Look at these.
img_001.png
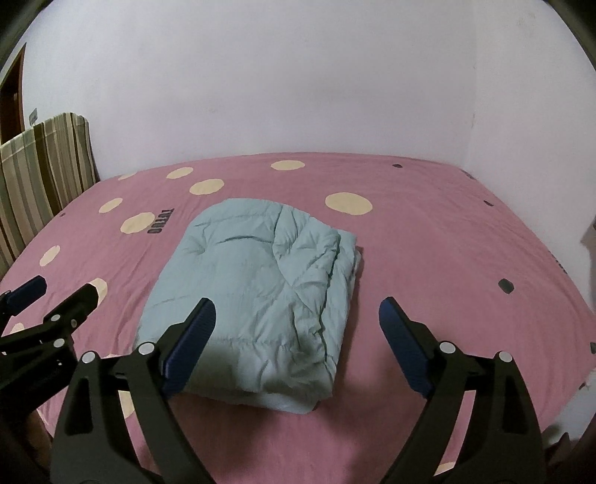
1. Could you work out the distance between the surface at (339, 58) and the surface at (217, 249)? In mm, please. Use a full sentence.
distance from the surface at (339, 58) to the surface at (217, 249) is roughly 692 millimetres
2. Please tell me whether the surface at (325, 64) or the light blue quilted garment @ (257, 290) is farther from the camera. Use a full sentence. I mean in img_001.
Ranking the surface at (325, 64) and the light blue quilted garment @ (257, 290) by depth, the farther comes out as the surface at (325, 64).
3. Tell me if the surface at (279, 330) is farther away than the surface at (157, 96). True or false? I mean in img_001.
false
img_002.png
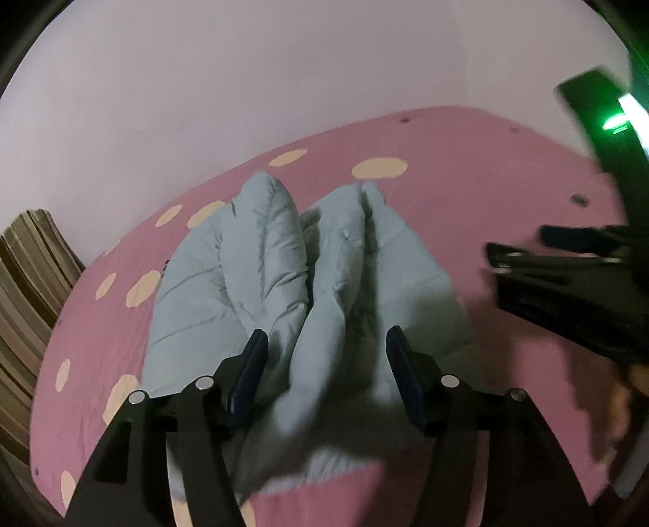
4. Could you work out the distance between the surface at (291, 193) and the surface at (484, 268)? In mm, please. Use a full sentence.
The surface at (484, 268) lies at a distance from the surface at (291, 193) of about 342 millimetres.
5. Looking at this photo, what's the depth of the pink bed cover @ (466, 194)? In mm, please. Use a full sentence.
From the viewpoint of this photo, the pink bed cover @ (466, 194) is 298 millimetres away.
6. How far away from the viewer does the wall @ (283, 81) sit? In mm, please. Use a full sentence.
The range from the camera to the wall @ (283, 81) is 548 millimetres.
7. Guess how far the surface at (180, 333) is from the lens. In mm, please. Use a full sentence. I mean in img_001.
Along the camera's viewing axis, the surface at (180, 333) is 81 millimetres out.
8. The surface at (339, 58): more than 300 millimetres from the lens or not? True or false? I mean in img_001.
true
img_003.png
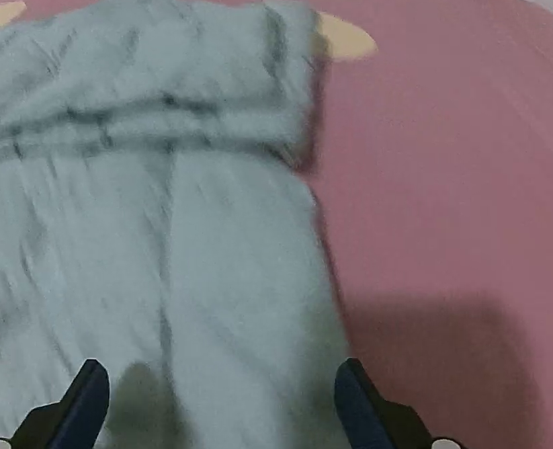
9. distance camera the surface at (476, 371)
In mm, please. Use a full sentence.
As far as I can tell, the surface at (476, 371) is 141 millimetres from the camera.
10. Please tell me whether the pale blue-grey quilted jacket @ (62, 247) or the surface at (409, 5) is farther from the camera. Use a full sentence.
As for the pale blue-grey quilted jacket @ (62, 247) and the surface at (409, 5), the farther away is the surface at (409, 5).
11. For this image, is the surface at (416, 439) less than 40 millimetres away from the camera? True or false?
false
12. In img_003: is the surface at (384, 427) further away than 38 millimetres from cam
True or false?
true
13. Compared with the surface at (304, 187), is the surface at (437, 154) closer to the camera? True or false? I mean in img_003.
false
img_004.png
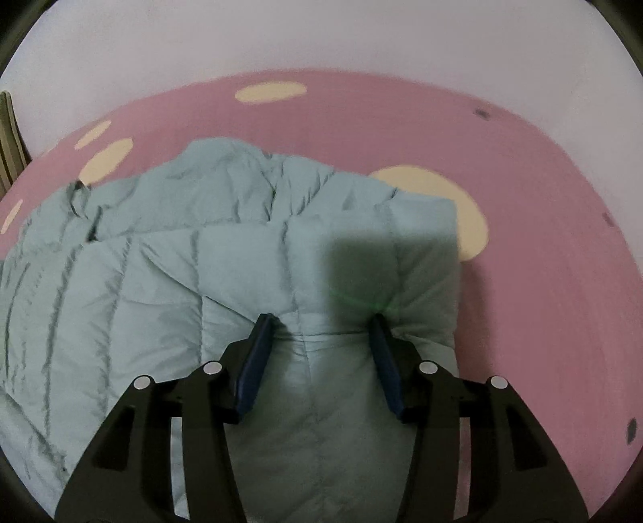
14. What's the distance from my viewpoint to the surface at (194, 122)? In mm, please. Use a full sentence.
From the lens, the surface at (194, 122) is about 250 millimetres away.
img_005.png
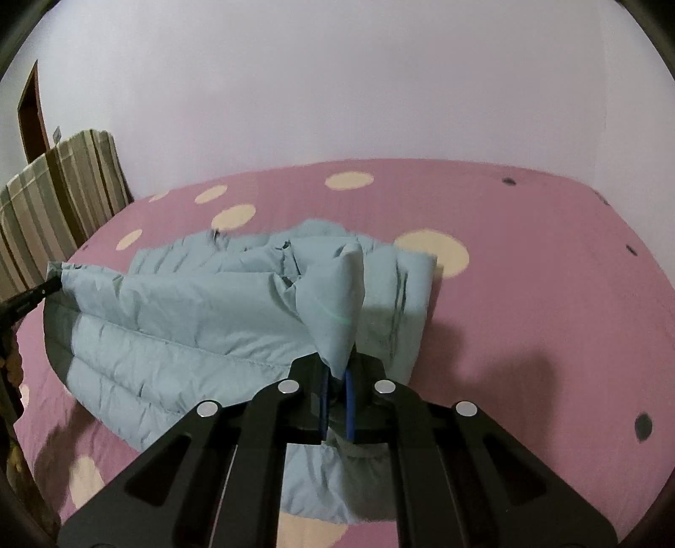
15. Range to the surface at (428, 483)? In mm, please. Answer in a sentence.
The distance between the camera and the surface at (428, 483) comes out to 43 millimetres.
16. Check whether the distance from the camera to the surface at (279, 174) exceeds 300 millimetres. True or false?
true
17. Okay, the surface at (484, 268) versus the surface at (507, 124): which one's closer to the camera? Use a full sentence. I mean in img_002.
Of the surface at (484, 268) and the surface at (507, 124), the lower depth value goes to the surface at (484, 268).
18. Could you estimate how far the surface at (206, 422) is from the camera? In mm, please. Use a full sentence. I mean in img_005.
The estimated depth of the surface at (206, 422) from the camera is 61 millimetres.
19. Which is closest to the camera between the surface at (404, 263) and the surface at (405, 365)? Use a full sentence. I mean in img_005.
Of the surface at (404, 263) and the surface at (405, 365), the shallower in depth is the surface at (405, 365).
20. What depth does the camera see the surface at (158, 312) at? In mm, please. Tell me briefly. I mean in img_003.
The surface at (158, 312) is at a depth of 130 millimetres.
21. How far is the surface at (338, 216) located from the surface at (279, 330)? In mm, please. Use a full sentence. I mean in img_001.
distance from the surface at (338, 216) to the surface at (279, 330) is roughly 291 millimetres
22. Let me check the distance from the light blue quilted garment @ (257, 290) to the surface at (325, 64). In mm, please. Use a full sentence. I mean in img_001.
The actual distance between the light blue quilted garment @ (257, 290) and the surface at (325, 64) is close to 717 millimetres.
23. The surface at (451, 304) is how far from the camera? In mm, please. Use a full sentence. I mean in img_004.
The camera is separated from the surface at (451, 304) by 107 millimetres.
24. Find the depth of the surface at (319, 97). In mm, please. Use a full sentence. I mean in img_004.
Relative to the camera, the surface at (319, 97) sits at a depth of 286 millimetres.
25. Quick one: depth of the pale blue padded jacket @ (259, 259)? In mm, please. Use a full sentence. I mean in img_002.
The photo places the pale blue padded jacket @ (259, 259) at a depth of 158 millimetres.
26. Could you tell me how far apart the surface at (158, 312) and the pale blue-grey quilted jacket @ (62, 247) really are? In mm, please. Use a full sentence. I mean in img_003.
The direct distance between the surface at (158, 312) and the pale blue-grey quilted jacket @ (62, 247) works out to 49 millimetres.
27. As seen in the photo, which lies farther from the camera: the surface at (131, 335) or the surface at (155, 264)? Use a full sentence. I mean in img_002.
In terms of distance to the camera, between the surface at (131, 335) and the surface at (155, 264) the larger belongs to the surface at (155, 264).
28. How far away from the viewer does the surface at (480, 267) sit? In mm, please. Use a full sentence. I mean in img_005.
Seen from the camera, the surface at (480, 267) lies at a depth of 301 millimetres.
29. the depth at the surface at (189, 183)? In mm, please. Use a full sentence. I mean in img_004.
The surface at (189, 183) lies at roughly 155 millimetres from the camera.
